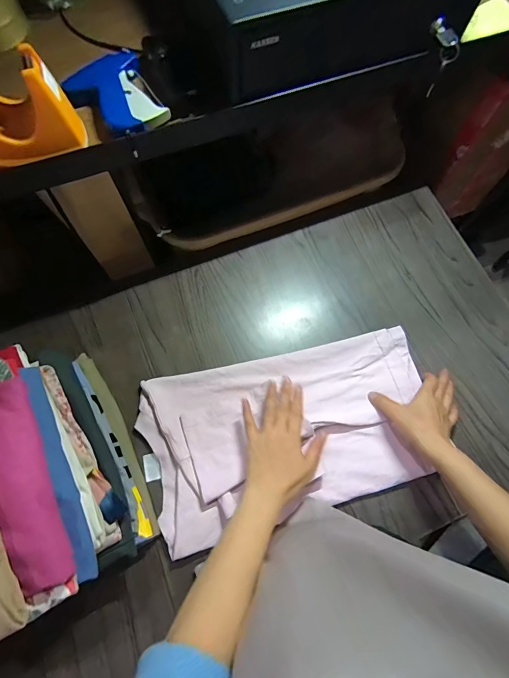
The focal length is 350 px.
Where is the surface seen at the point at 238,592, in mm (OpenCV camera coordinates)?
(-16, 259, 354)

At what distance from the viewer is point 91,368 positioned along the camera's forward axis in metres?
0.569

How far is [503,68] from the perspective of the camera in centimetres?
56.0

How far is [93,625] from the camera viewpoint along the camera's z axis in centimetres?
48.7

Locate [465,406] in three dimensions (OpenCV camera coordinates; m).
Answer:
(0.370, 0.118, 0.606)

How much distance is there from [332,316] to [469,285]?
283mm

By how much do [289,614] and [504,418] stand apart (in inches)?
20.82

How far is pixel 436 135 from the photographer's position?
69.0cm

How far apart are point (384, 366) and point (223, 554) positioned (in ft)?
1.281

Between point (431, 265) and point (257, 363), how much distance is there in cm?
40.5

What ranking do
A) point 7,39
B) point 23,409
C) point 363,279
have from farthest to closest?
point 363,279 > point 7,39 > point 23,409

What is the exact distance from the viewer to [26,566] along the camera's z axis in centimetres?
28.8

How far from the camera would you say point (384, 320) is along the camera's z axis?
0.646 meters

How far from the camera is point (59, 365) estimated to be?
520 mm

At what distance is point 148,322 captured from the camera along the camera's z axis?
63.4 centimetres

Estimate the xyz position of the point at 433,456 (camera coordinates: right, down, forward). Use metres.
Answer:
(0.245, 0.161, 0.473)

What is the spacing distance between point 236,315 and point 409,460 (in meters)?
0.380

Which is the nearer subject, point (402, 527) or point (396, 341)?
point (402, 527)

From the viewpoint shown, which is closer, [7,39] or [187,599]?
[187,599]

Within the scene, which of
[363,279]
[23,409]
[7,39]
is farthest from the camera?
[363,279]

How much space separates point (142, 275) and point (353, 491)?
2.087 feet

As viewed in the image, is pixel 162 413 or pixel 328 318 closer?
pixel 162 413

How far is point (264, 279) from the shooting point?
2.187 feet
